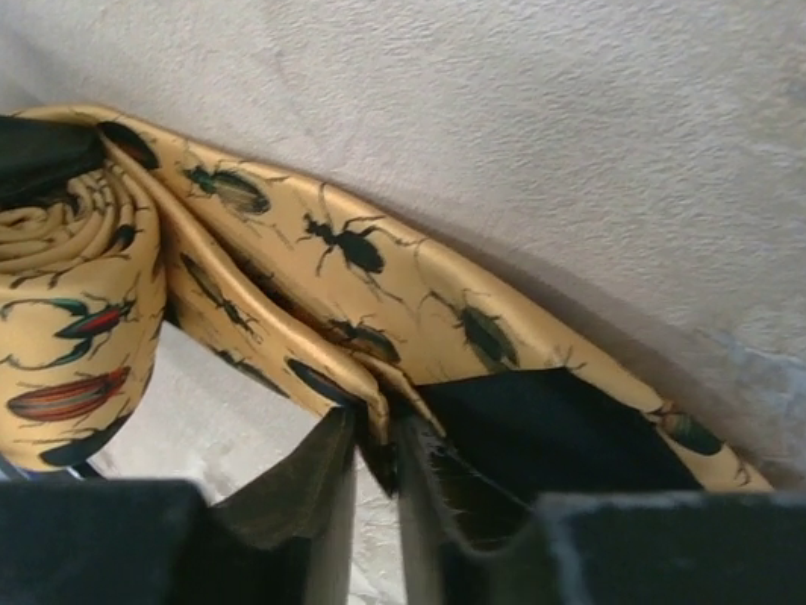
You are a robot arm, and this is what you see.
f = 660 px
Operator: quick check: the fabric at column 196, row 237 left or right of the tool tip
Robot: Left.
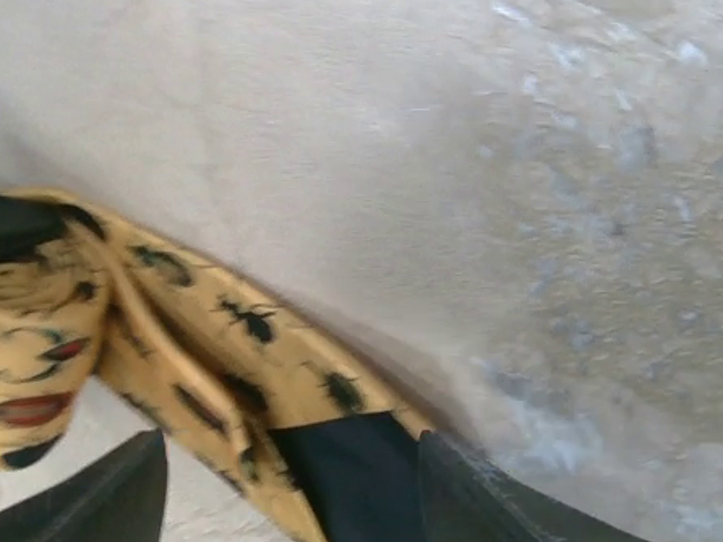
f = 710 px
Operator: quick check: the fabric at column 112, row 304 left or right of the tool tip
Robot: Left.
